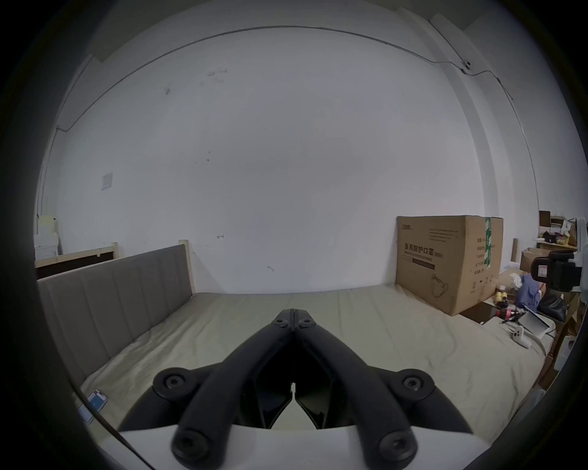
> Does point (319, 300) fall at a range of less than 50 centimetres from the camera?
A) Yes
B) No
B)
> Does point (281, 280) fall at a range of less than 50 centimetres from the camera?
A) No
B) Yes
A)
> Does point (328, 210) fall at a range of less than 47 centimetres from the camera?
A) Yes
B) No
B)
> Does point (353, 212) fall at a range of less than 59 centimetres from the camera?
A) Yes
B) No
B)
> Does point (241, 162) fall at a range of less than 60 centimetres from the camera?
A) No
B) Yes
A)
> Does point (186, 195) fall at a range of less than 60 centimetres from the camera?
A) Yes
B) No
B)
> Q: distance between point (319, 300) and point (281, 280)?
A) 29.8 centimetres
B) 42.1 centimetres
A)
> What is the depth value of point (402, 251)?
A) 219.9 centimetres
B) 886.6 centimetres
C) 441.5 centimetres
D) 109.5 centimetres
D)
